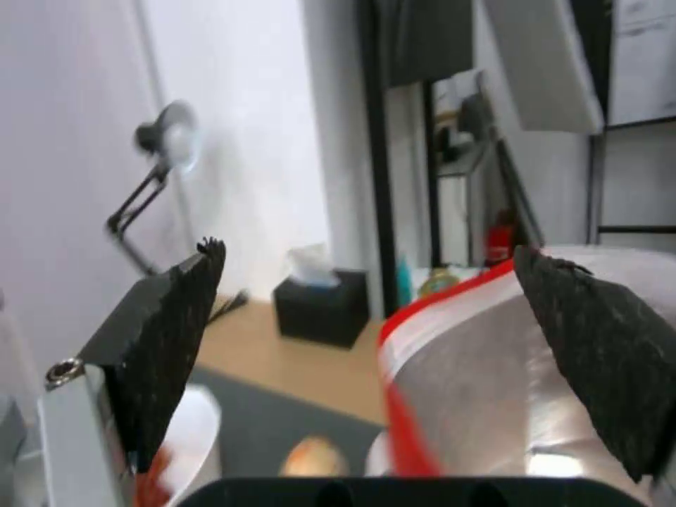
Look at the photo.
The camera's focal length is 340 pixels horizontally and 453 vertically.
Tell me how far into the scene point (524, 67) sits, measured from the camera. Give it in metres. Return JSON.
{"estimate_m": 1.506}
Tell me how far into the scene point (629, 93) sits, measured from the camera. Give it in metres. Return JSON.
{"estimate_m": 2.076}
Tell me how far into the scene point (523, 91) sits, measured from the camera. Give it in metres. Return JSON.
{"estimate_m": 1.616}
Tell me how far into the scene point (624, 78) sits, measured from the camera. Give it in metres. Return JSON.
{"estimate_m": 2.082}
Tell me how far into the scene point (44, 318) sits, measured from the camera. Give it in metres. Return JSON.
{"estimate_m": 1.007}
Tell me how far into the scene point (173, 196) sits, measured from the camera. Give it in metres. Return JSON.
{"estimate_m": 1.074}
